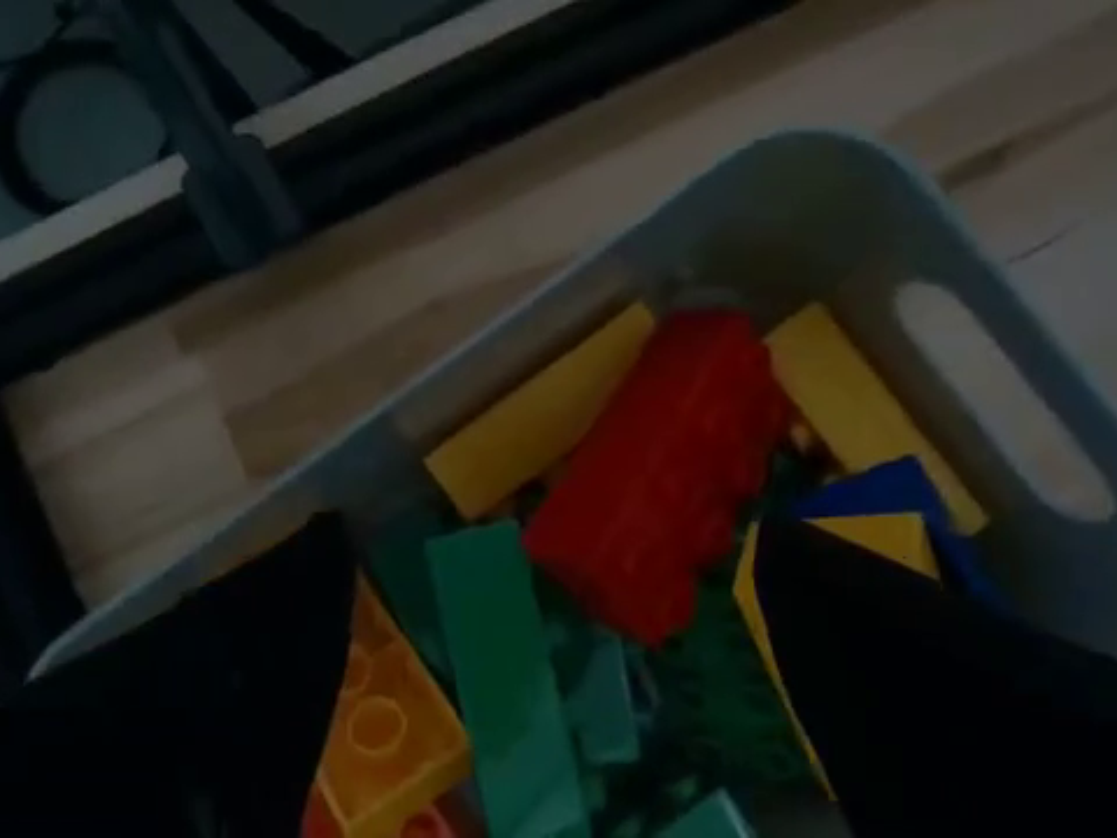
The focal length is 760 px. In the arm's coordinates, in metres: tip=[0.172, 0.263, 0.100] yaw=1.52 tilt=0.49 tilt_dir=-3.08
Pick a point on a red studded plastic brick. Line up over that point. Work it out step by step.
Red studded plastic brick: at (636, 515)
Where the gripper would land: (564, 551)
Gap right in the picture: about 0.014 m
Gap up in the picture: about 0.007 m
Picture right, in the arm's axes = (cos(yaw), sin(yaw)) = (cos(1.52), sin(1.52)) = (0.051, 0.999)
Picture up, in the arm's axes = (-sin(yaw), cos(yaw)) = (-0.999, 0.051)
Move = gap right * picture right + gap up * picture up = 0.014 * (0.051, 0.999) + 0.007 * (-0.999, 0.051) = (-0.006, 0.014) m
Goal = tip + move = (0.172, 0.263) + (-0.006, 0.014) = (0.166, 0.277) m
Distance to move = sqrt((-0.006)^2 + 0.014^2) = 0.015 m
Lined up before the move (within 0.02 m)? 0.015 < 0.02, so yes
